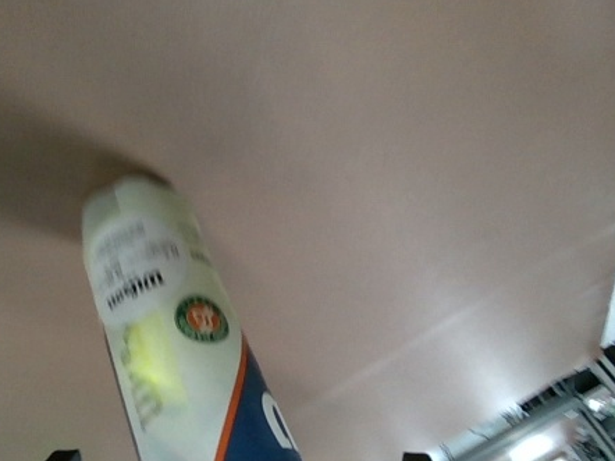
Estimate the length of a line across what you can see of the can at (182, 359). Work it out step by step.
Physical size ≈ 6.8 cm
Edge pixels: (119, 388), (241, 333)
Apparent size = √((241 − 119)² + (388 − 333)²) = 134 px
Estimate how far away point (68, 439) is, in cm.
56.9
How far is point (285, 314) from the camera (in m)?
0.547
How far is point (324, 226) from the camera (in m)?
0.458
